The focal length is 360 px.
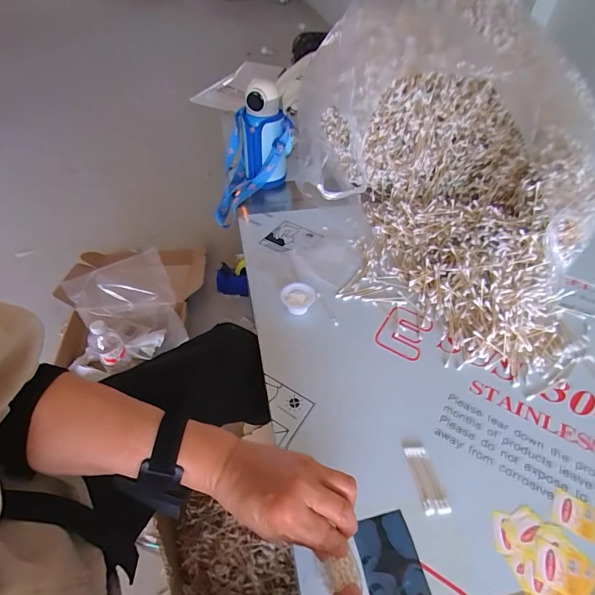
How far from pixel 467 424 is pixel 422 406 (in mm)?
58

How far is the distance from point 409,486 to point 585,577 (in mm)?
180

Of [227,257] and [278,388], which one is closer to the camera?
[278,388]

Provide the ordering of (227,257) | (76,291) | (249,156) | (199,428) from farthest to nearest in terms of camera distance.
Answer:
(227,257), (76,291), (249,156), (199,428)

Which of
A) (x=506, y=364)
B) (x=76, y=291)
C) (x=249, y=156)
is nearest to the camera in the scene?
(x=506, y=364)

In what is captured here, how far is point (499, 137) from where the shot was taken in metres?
0.728

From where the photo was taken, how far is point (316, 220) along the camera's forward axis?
2.473ft

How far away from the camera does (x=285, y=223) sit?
751 mm

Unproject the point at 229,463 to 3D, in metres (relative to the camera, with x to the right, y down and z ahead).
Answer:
(-0.058, 0.143, 0.313)

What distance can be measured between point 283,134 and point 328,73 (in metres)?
0.154

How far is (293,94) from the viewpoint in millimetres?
1086

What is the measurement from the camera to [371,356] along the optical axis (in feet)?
1.775

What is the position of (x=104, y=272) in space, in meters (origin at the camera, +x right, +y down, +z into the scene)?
(-0.571, -0.075, 1.071)

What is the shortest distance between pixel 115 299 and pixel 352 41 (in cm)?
88.9

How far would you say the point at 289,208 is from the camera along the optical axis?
81.3cm

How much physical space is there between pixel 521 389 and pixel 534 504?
14.8 centimetres

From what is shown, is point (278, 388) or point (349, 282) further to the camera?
point (349, 282)

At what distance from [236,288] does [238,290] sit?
0.040ft

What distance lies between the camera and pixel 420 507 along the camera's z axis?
40.4 centimetres

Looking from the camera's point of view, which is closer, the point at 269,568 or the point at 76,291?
the point at 269,568

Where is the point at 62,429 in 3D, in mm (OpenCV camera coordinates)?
(-185, 104, 286)

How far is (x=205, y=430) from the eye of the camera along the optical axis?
0.337 meters

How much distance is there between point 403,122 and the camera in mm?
720
